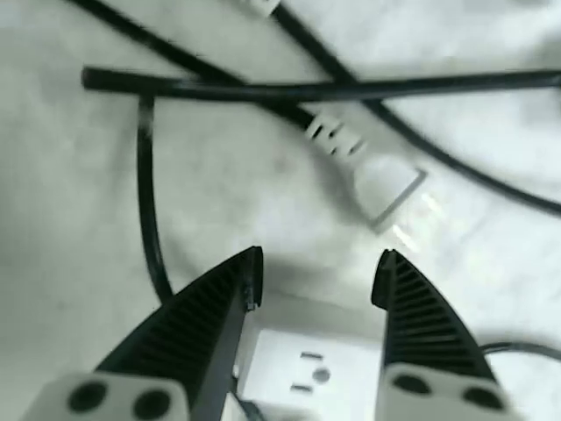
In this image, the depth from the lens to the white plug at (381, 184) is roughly 11.8 centimetres.
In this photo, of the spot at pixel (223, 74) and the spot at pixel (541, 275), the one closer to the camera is the spot at pixel (223, 74).
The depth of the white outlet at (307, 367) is 12.4 centimetres.
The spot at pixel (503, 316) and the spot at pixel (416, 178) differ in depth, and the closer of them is the spot at pixel (416, 178).
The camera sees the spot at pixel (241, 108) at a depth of 11.9 centimetres.
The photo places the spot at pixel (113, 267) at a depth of 13.3 centimetres.
